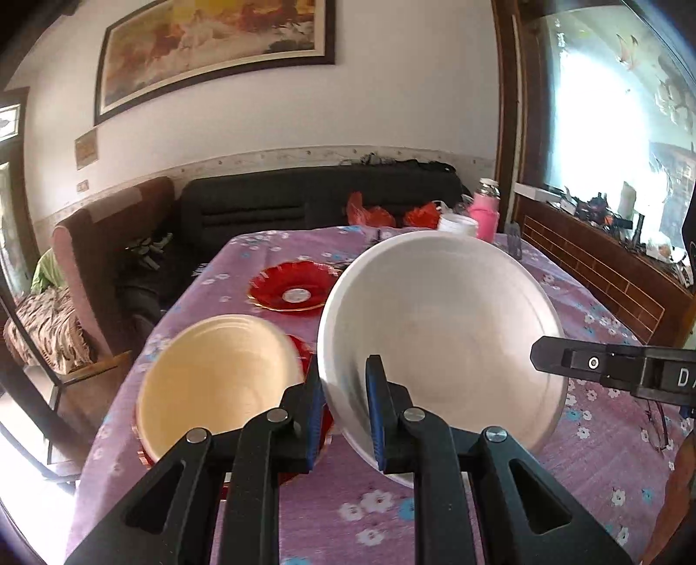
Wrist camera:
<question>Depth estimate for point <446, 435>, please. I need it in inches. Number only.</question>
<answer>2.5</answer>
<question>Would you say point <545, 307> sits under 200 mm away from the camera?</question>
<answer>Yes</answer>
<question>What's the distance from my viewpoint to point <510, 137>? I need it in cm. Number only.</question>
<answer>129.3</answer>
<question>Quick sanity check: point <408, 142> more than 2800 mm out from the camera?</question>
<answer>No</answer>
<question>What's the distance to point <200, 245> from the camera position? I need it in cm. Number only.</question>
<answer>139.8</answer>
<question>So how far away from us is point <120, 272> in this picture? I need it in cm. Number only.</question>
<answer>96.3</answer>
